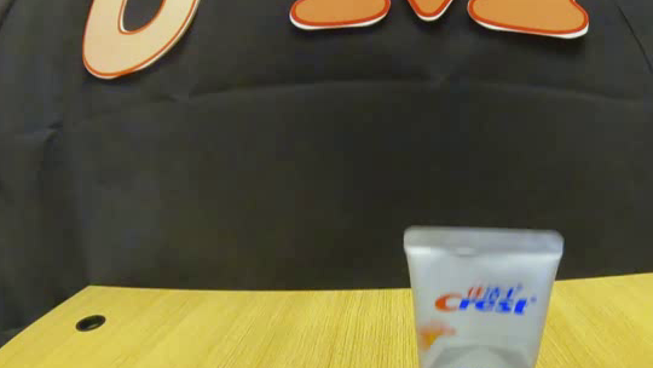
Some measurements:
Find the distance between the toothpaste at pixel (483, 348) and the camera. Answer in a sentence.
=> Along the camera's viewing axis, the toothpaste at pixel (483, 348) is 8.9cm out.
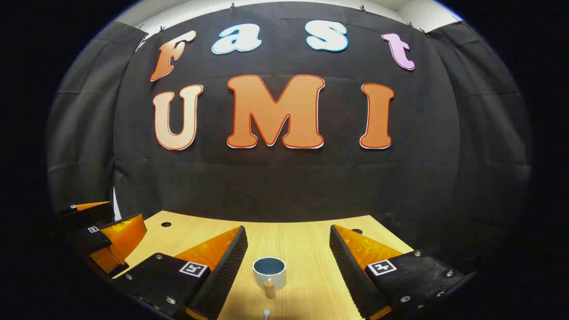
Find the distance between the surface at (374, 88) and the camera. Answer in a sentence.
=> Along the camera's viewing axis, the surface at (374, 88) is 58.9cm out.
